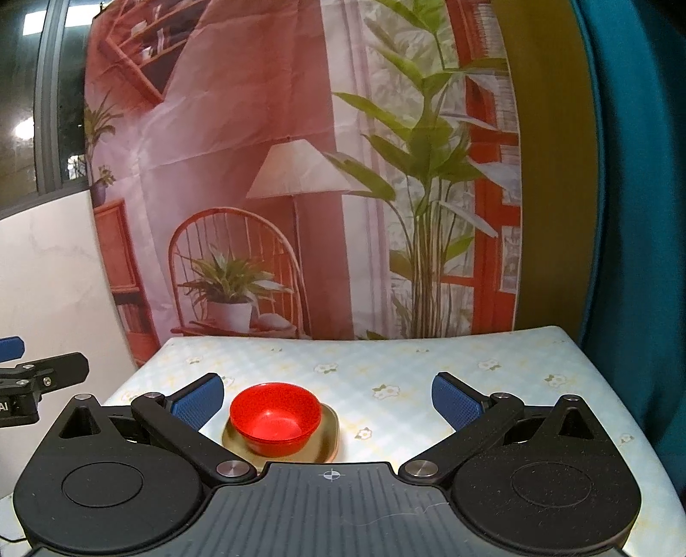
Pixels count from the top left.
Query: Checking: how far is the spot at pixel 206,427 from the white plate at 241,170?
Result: There isn't a white plate in this view.
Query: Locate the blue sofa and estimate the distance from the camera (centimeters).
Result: No blue sofa in view, so I can't say.
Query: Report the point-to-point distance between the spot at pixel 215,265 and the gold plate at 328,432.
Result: Around 55.9 cm.
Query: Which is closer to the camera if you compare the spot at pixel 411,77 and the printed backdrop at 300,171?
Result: The spot at pixel 411,77 is closer to the camera.
